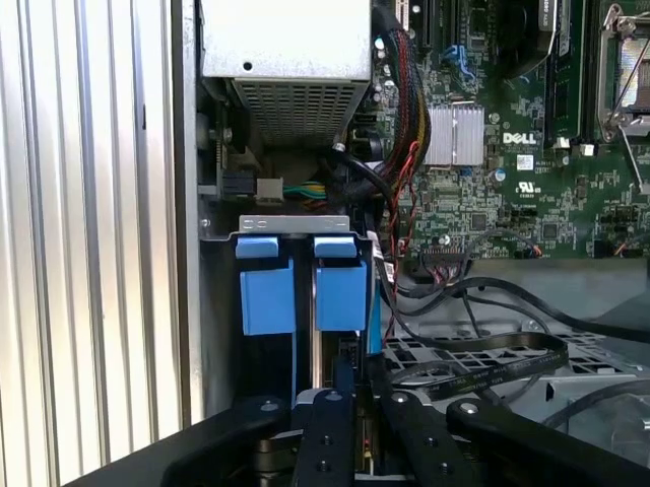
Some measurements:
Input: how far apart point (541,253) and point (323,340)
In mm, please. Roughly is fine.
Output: 223
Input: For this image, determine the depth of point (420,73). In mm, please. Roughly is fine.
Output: 293
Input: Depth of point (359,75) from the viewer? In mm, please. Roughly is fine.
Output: 150
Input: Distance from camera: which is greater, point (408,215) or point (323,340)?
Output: point (408,215)
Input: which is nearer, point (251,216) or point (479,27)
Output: point (251,216)
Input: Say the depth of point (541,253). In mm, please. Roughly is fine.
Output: 311
